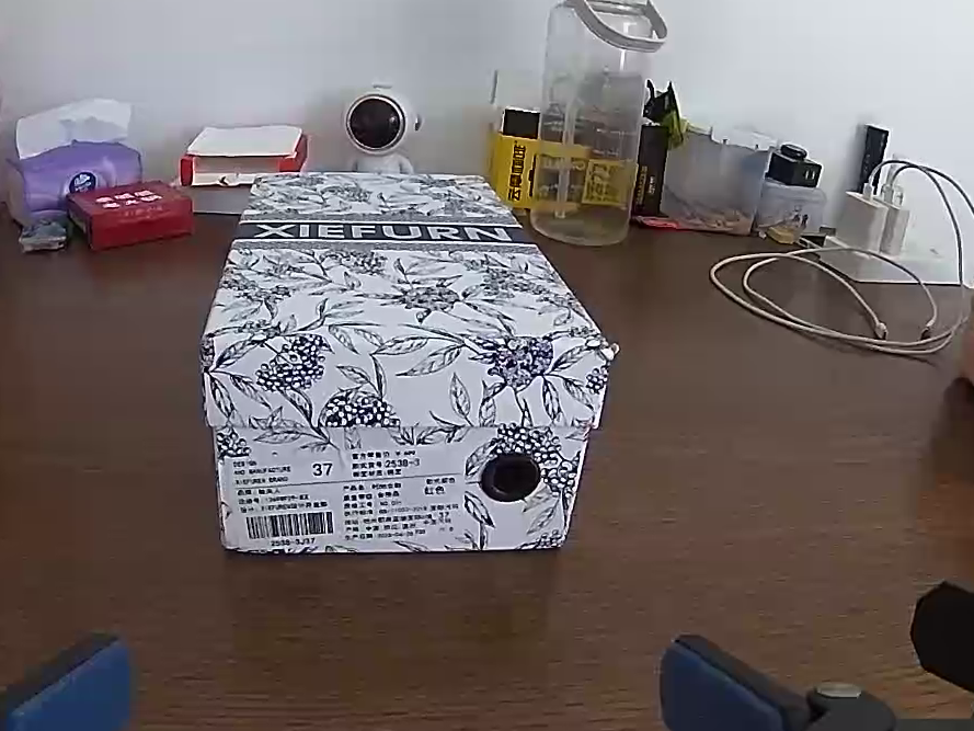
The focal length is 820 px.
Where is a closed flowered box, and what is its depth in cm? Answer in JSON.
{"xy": [403, 362], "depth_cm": 30.3}
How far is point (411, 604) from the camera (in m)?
0.331
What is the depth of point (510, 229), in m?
0.436
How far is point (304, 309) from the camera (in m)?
0.319
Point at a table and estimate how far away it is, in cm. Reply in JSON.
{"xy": [759, 510], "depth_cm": 39.7}
